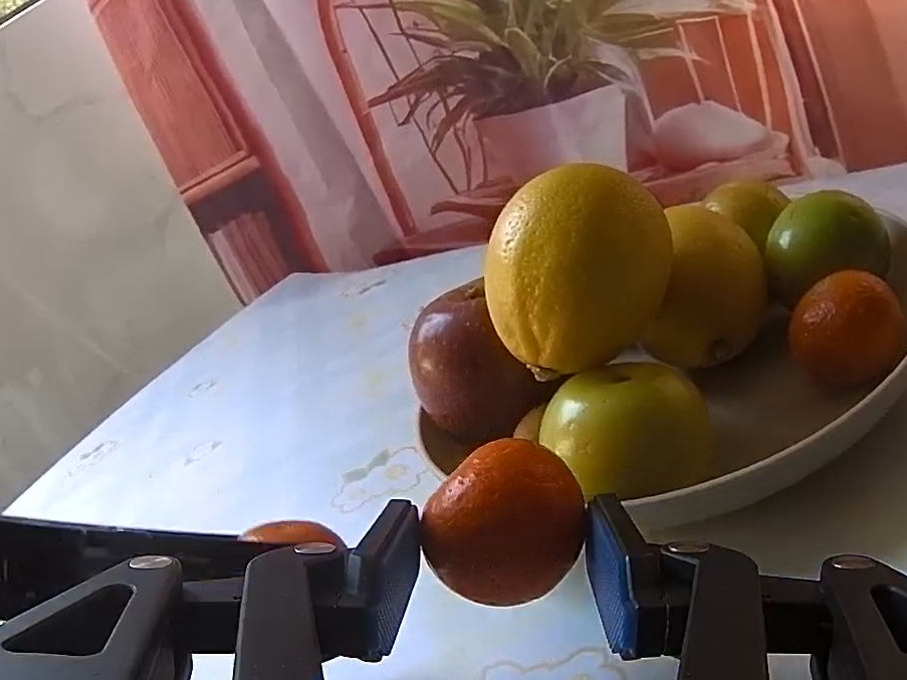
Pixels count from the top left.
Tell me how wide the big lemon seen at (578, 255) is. Somewhere near 5.3 centimeters.
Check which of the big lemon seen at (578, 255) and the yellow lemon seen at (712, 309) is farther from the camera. The yellow lemon, it's more distant.
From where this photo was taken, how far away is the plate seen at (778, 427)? Estimated at 22.4 centimeters.
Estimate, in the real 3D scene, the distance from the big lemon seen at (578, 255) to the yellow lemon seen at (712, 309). ~6.1 centimeters
